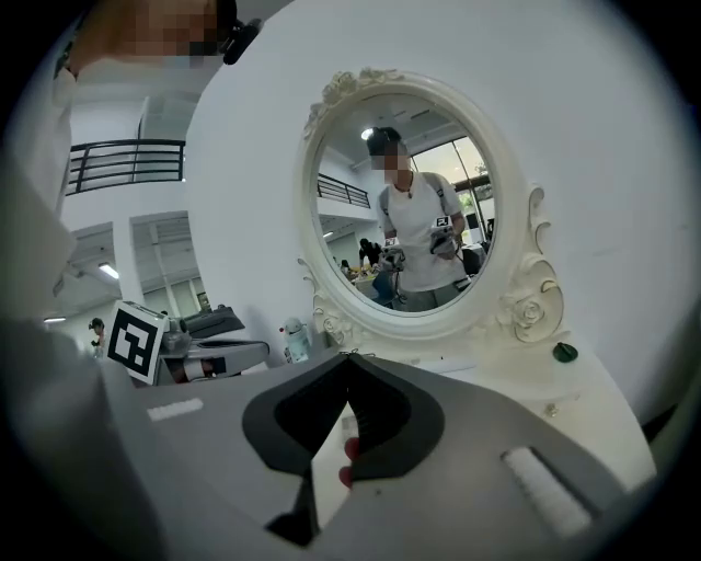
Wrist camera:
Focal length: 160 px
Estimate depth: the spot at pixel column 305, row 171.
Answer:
42.7 centimeters.
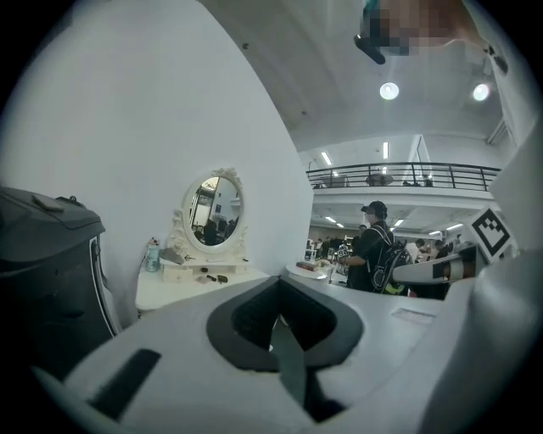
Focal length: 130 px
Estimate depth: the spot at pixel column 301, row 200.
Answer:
201.3 centimeters.
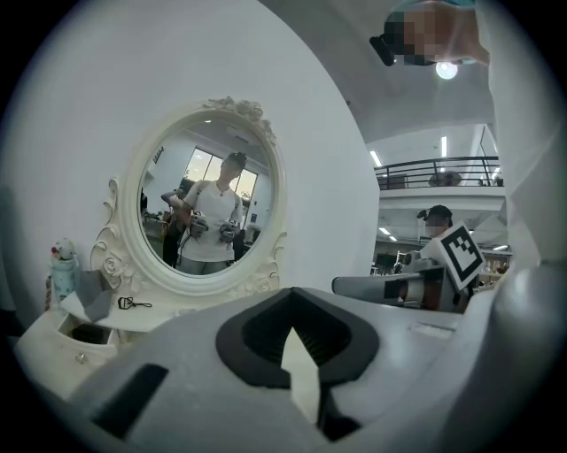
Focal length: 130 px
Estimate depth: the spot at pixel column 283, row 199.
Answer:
52.9 centimeters.
